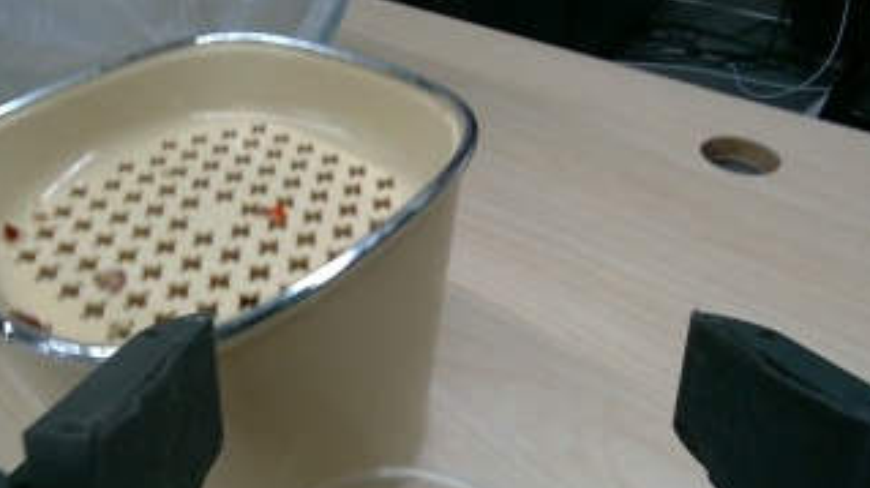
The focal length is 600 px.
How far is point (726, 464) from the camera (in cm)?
8.4
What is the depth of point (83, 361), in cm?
11.3
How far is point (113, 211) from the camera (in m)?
0.191
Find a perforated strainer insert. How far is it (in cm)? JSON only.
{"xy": [197, 219], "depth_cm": 18.6}
